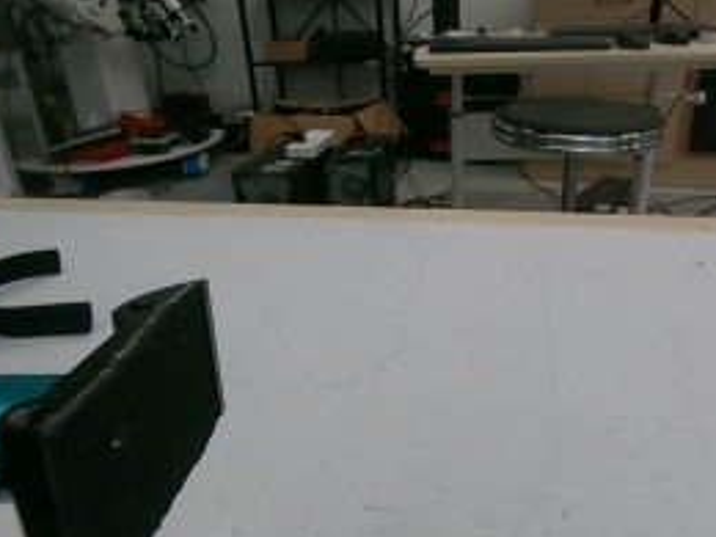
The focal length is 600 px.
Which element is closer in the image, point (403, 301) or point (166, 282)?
point (403, 301)

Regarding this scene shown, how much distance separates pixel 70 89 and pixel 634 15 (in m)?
2.497

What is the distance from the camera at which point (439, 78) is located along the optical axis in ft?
8.995

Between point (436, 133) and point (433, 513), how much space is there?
2.766 m

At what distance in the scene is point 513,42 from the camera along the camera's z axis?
143.1 centimetres

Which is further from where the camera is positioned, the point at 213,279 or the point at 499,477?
the point at 213,279

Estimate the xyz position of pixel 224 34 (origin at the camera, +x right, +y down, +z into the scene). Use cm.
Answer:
(-70.6, -125.8, 332.8)

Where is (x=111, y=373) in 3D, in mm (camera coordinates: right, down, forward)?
(-27, 12, 69)

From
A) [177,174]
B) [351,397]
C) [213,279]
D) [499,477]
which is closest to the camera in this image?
[499,477]

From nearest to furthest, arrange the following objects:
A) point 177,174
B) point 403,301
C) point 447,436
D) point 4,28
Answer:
point 447,436 < point 403,301 < point 4,28 < point 177,174

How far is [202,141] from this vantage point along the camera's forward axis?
3.043 meters

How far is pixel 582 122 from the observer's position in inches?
41.42

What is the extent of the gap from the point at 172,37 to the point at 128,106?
1.322 feet

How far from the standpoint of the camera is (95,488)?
66 mm

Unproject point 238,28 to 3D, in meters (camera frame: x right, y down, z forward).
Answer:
(-0.628, -1.279, 3.301)

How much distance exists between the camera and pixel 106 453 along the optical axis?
0.068 meters

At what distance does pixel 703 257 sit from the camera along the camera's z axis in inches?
13.71

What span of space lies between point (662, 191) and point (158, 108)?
2.505m

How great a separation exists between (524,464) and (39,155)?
2962 millimetres

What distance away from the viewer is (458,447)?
0.221 metres

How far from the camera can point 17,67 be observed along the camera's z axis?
2603 mm

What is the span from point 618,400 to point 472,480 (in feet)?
0.250

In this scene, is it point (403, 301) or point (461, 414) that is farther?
point (403, 301)
